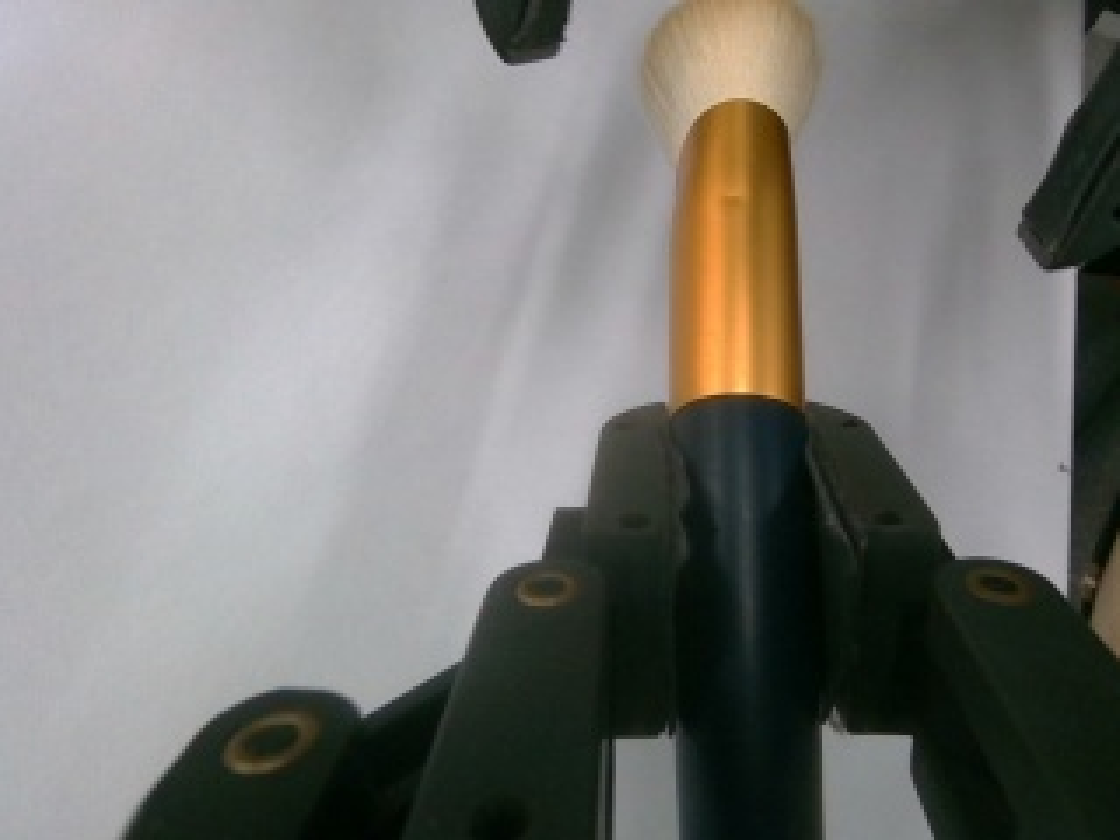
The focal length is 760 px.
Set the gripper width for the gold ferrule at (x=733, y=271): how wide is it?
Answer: roughly 1.5 centimetres
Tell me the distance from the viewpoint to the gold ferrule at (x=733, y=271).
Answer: roughly 8.7 centimetres
